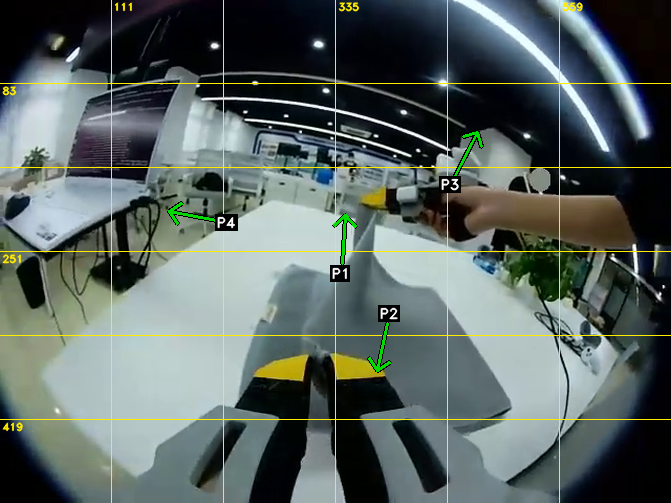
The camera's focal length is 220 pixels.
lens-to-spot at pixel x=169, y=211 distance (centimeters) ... 273
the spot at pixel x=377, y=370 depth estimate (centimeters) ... 9
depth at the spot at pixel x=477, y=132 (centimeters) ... 297
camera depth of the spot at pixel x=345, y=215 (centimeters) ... 287
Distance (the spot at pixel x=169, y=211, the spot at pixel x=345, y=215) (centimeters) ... 268
